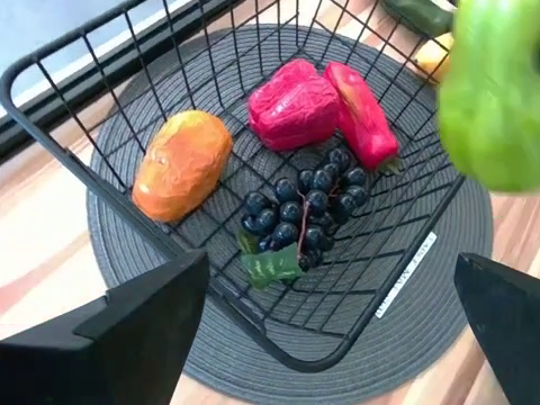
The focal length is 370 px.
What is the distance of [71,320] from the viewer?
0.067 metres

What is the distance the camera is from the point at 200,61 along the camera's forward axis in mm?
363

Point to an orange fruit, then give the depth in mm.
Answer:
(180, 163), 262 mm

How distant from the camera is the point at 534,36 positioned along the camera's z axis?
12.3 cm

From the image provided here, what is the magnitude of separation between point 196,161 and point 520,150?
0.200 metres

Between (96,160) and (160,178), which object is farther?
(96,160)

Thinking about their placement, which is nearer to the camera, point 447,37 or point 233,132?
point 233,132

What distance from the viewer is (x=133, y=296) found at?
7.6 centimetres

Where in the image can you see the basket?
(281, 336)

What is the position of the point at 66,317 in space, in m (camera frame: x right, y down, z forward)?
(-0.036, 0.021, 0.068)

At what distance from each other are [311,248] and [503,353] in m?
0.186

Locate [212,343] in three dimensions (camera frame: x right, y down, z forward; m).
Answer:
(-0.042, 0.105, 0.274)

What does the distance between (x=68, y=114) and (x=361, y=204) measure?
25.7 cm

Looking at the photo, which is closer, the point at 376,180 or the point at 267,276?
the point at 267,276

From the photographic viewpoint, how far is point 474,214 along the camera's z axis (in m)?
0.336

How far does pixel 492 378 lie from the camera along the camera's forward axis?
0.931 feet

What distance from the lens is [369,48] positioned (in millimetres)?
392

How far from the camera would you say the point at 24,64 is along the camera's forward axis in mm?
200

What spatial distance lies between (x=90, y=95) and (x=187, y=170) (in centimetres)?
13.7
